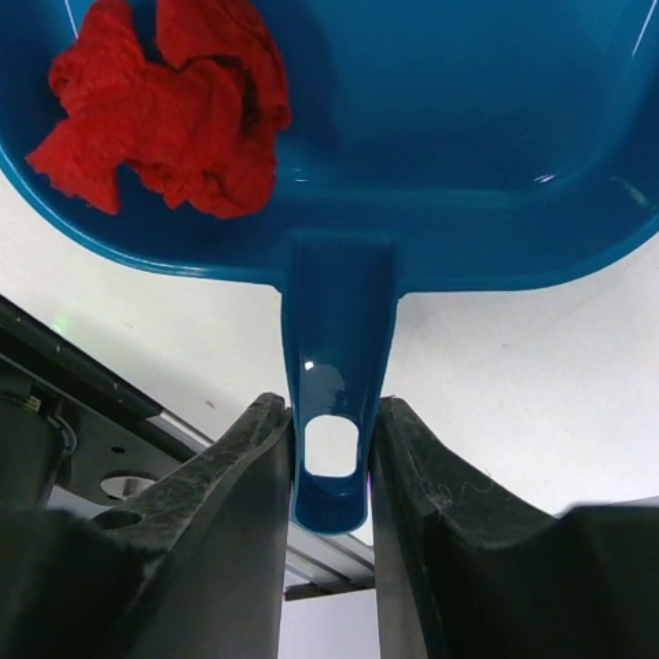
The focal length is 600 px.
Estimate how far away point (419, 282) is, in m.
0.108
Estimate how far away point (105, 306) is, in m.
0.191
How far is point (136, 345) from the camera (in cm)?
20.8
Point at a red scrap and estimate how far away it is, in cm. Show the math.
Position in the image: (177, 117)
Opposite edges: (60, 102), (289, 111)
Span in the image = √((289 − 60)² + (111 − 102)²) = 229 px
Physical span ≈ 3.4 cm
Depth = focal length × physical span / span in the image = 600 × 3.4 / 229 = 8.9 cm
